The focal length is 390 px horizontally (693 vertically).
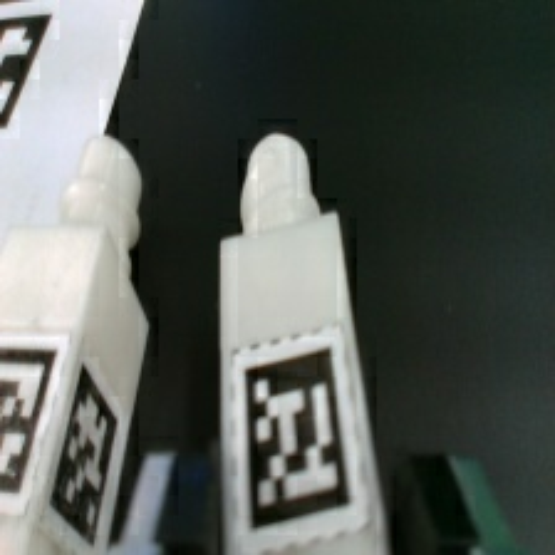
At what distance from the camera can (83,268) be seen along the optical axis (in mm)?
102

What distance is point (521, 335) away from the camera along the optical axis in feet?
0.379

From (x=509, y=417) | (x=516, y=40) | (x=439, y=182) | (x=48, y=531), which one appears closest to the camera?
(x=48, y=531)

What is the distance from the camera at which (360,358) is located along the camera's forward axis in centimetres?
11.8

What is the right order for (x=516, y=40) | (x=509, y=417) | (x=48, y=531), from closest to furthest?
(x=48, y=531)
(x=509, y=417)
(x=516, y=40)

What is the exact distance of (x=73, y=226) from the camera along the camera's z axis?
0.107 metres

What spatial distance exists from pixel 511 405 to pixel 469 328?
1.6cm

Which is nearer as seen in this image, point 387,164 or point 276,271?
point 276,271

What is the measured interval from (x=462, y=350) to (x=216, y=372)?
0.074 meters

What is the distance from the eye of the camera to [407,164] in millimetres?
143

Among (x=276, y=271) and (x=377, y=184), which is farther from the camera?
(x=377, y=184)

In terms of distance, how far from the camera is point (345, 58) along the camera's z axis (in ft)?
0.548

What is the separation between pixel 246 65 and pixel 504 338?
117mm

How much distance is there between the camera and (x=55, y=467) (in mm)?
88

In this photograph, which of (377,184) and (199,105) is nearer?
(377,184)

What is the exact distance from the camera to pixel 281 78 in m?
0.167

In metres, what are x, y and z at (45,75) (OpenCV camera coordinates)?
(-0.111, -0.053, 0.185)

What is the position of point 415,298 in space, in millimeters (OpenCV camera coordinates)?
(42, 4, 123)

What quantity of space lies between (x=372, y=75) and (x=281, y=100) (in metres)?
0.038

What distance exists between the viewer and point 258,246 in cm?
8.9

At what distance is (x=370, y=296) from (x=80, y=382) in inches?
3.30

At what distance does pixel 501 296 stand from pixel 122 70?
163mm

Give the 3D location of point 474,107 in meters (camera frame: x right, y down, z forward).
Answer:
(0.073, -0.035, 0.149)
